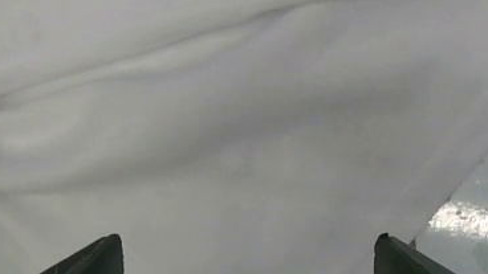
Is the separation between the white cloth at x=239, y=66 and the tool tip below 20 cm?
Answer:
Yes.
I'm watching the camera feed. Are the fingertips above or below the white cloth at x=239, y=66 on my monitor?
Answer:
Below.
